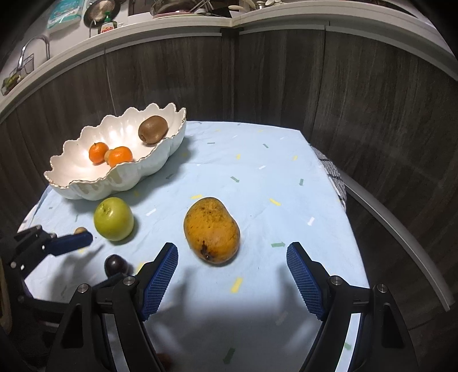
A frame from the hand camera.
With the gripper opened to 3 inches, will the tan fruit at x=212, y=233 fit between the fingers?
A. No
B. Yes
B
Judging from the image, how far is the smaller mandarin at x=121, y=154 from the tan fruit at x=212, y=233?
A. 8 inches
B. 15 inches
A
